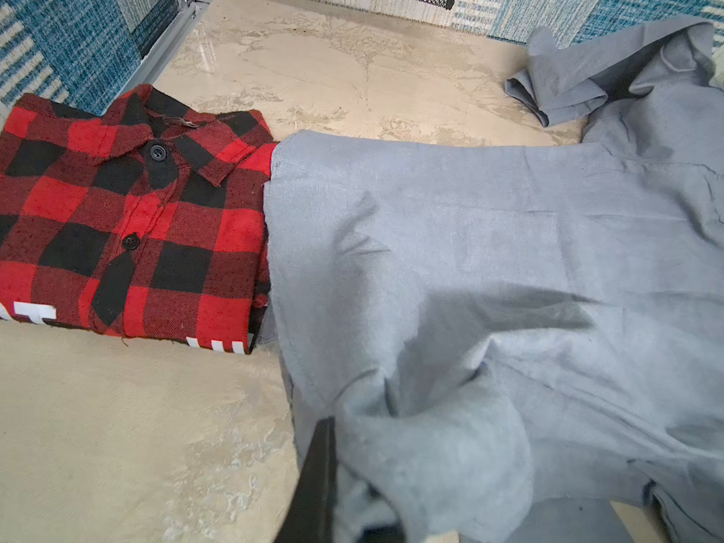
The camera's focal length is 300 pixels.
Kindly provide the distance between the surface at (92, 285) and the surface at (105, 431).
around 0.099 m
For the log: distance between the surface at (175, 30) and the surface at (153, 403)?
around 0.493 m
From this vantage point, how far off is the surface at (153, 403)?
around 0.217 m
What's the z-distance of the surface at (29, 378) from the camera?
around 0.208 m
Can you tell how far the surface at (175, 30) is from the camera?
around 0.421 m
